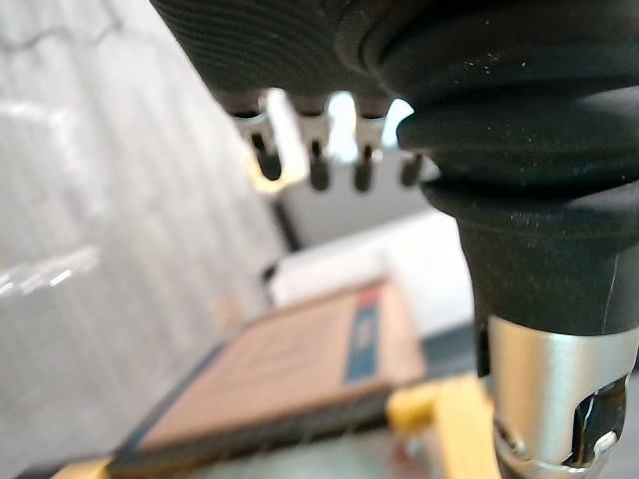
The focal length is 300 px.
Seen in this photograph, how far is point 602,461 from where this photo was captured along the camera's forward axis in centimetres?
7.3

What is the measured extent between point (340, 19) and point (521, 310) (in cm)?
7.3

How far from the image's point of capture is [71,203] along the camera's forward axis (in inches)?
27.92

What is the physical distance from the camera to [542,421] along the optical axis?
74 mm

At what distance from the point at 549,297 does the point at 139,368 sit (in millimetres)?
931

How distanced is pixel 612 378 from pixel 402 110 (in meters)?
0.089

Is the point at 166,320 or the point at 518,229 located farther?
the point at 166,320

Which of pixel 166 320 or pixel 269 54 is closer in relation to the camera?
pixel 269 54

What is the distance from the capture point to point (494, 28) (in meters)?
0.044

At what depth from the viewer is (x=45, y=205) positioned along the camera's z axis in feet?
2.185

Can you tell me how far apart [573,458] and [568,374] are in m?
0.026

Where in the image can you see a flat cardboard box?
(290, 369)

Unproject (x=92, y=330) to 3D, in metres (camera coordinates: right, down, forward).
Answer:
(-0.540, 0.190, 0.694)

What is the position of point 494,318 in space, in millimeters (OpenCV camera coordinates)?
(40, 17, 73)

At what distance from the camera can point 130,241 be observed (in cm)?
81.5

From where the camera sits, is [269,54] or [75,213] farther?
[75,213]

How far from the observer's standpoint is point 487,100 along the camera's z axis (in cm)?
5.1

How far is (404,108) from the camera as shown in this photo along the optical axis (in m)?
0.092
